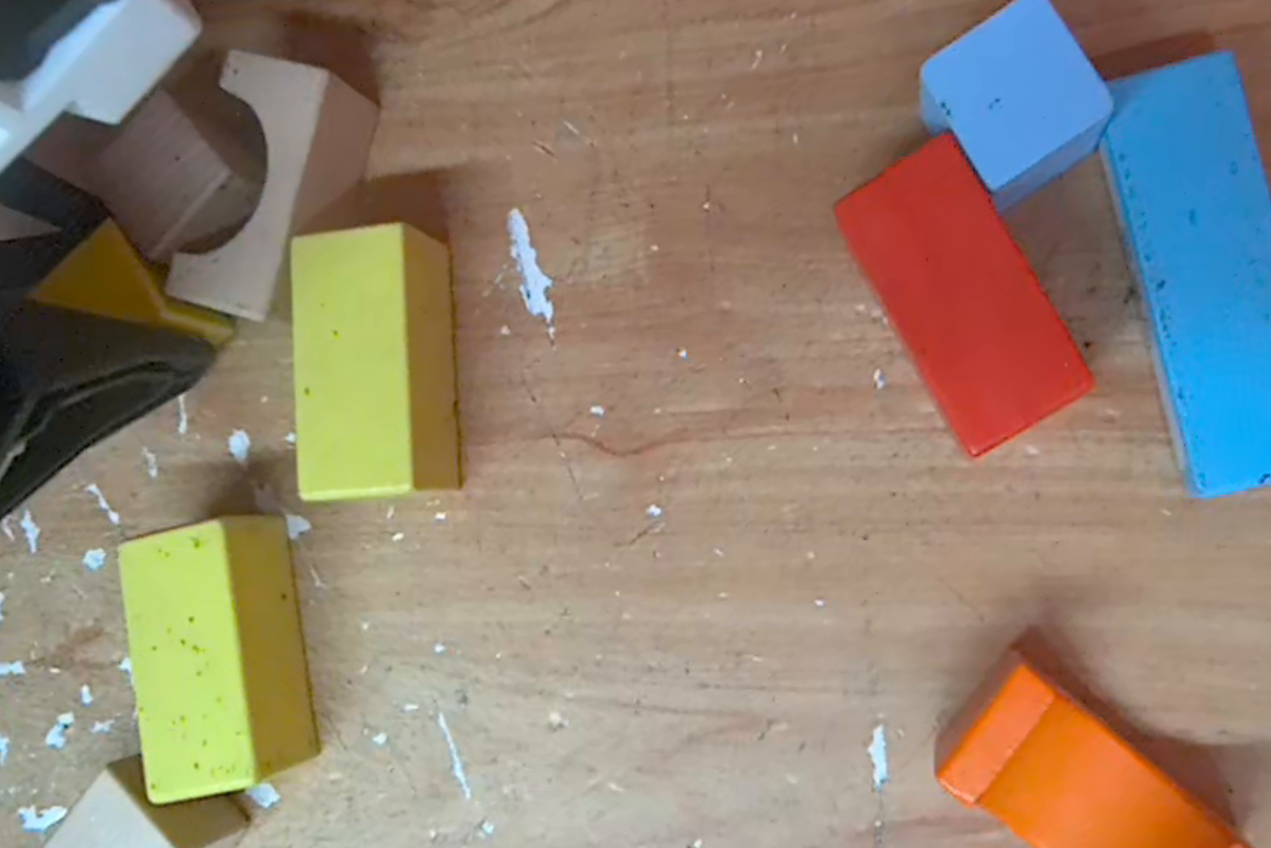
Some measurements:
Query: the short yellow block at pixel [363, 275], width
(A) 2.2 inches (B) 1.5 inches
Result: (B)
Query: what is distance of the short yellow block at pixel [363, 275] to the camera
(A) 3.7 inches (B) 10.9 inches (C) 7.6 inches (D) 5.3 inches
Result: (B)
